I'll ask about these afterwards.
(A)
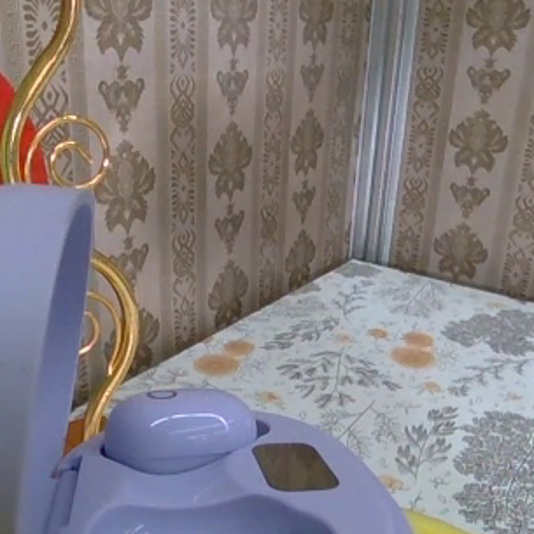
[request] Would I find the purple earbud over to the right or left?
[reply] Left
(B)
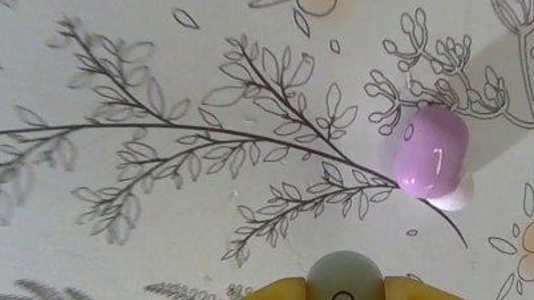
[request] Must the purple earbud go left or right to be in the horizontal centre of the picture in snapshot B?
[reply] Left
